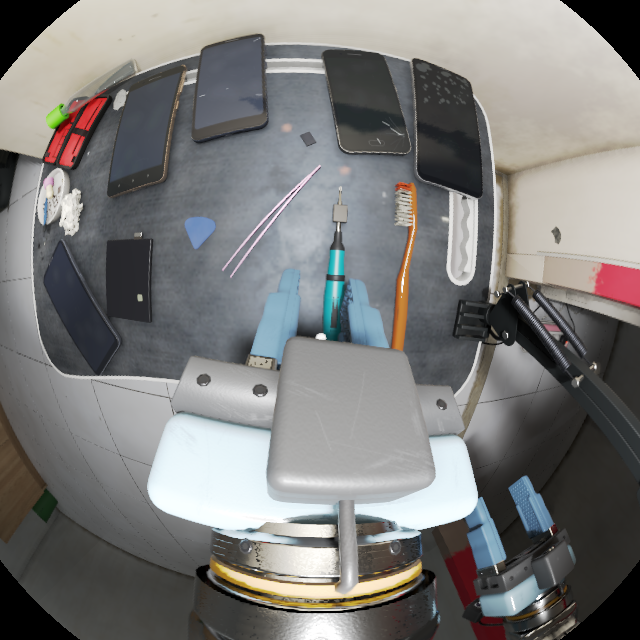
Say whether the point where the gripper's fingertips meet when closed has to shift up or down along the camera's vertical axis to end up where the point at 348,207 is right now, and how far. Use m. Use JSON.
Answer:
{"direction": "up", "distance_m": 0.074}

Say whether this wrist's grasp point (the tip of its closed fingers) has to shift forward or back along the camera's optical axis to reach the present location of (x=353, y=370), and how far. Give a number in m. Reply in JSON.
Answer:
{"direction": "back", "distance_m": 0.106}

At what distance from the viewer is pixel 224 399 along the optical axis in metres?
0.062

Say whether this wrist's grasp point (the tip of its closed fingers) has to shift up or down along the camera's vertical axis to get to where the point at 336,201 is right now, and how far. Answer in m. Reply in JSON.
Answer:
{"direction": "up", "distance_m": 0.078}

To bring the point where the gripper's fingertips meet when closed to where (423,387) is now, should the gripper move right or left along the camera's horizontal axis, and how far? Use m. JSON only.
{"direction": "right", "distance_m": 0.036}

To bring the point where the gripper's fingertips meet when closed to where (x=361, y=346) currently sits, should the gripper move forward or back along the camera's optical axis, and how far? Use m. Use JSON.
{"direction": "back", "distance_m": 0.100}

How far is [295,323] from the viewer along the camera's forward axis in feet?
0.357

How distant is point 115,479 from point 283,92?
1.232 meters

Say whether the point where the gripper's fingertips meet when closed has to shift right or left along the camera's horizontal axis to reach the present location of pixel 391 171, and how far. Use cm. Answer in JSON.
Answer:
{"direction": "right", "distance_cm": 6.1}

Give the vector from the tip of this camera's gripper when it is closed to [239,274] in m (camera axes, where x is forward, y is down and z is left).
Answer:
(0.033, -0.019, 0.068)

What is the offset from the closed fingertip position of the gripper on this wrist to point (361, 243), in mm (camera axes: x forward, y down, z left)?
(33, -45, -33)

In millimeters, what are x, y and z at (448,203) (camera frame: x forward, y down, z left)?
(185, -109, -120)

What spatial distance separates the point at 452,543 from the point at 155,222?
1025 millimetres

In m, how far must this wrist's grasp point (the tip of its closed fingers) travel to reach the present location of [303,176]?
0.101

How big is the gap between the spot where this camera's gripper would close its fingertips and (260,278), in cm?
6.3

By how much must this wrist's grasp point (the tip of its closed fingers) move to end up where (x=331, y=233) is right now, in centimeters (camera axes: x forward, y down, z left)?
(3.0, -5.2, -0.9)

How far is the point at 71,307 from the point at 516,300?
1.435ft

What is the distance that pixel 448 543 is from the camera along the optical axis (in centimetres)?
45.1

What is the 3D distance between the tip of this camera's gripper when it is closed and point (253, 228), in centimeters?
8.2

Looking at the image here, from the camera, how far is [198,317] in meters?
0.196
